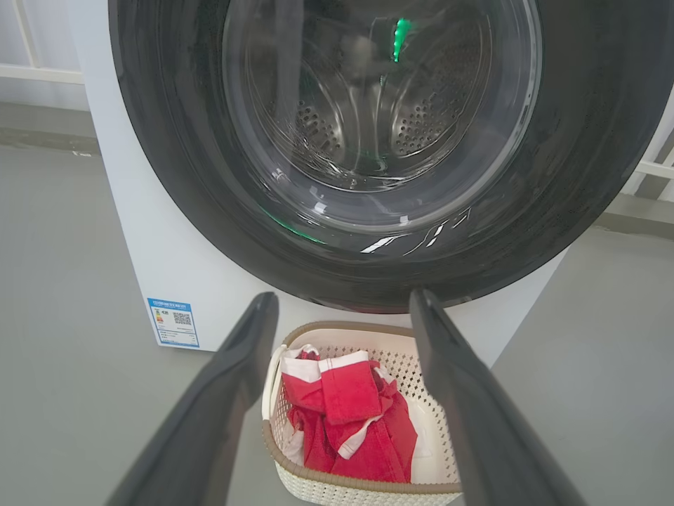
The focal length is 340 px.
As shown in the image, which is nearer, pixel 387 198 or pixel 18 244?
pixel 387 198

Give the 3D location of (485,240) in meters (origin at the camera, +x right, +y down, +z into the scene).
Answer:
(0.191, -0.016, 0.432)

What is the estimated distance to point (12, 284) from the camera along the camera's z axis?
0.634 meters

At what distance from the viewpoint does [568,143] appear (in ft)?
1.202

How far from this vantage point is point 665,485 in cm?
54.7

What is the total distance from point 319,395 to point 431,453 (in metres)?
0.210

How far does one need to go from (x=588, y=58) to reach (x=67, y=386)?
79.8 cm

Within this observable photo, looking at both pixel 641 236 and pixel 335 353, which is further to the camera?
pixel 641 236

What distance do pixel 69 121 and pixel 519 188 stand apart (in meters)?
1.390

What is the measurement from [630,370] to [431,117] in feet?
2.681

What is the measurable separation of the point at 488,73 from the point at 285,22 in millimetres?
232

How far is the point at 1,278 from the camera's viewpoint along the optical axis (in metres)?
0.639

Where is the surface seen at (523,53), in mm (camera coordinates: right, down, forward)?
(200, -215, 360)

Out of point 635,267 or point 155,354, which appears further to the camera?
point 635,267

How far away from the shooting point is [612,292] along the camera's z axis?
3.368 feet

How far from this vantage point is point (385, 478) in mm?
454

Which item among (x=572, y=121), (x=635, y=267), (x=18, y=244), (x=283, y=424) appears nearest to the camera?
(x=572, y=121)

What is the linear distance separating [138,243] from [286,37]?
333mm

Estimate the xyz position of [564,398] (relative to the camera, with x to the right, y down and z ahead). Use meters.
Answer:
(0.470, 0.301, 0.667)

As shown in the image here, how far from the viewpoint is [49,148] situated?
1076 millimetres

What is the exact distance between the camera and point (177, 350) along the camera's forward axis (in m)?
0.597

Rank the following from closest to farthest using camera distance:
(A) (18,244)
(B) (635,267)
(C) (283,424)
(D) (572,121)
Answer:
(D) (572,121), (C) (283,424), (A) (18,244), (B) (635,267)

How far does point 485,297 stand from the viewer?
49.9 centimetres
